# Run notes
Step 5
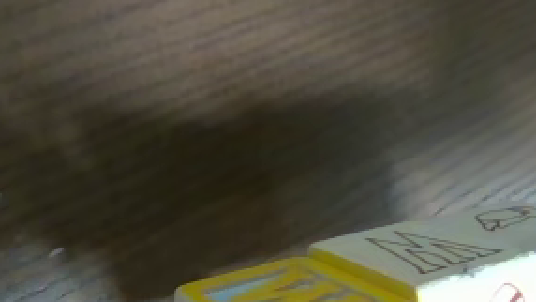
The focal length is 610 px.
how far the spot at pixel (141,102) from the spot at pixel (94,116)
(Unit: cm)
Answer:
1.1 centimetres.
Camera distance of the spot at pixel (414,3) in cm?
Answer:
18.1 centimetres.
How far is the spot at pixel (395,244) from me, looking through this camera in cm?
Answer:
11.8 centimetres.
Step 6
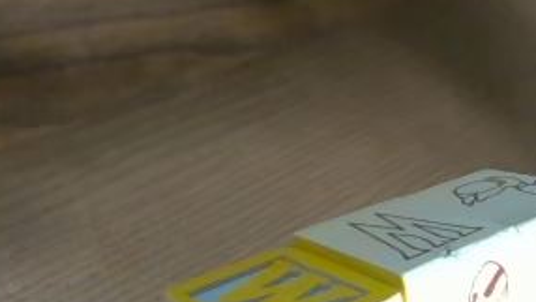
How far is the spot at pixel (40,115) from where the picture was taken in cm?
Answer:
21.3 centimetres.
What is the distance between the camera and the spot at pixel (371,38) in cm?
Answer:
32.2 centimetres.
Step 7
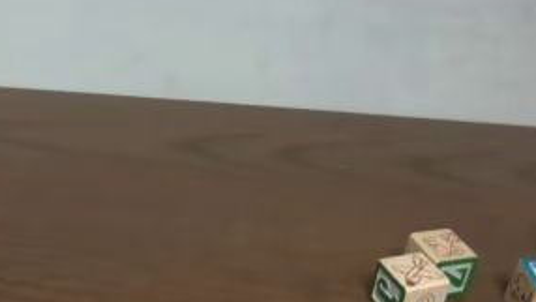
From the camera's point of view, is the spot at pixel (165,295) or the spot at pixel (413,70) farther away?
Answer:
The spot at pixel (413,70).
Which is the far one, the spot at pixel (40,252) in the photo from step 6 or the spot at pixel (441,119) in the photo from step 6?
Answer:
The spot at pixel (441,119) in the photo from step 6.
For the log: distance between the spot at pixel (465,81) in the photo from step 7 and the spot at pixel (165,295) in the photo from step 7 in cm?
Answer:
39.9 centimetres.
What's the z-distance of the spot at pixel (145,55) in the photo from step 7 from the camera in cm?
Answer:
59.4 centimetres.
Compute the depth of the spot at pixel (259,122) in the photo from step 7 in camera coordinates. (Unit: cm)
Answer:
58.6 centimetres.
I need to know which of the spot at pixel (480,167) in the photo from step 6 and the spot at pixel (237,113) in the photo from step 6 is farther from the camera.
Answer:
The spot at pixel (480,167) in the photo from step 6.
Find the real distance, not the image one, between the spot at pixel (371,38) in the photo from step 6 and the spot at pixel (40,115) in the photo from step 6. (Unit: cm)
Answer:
17.8 centimetres.
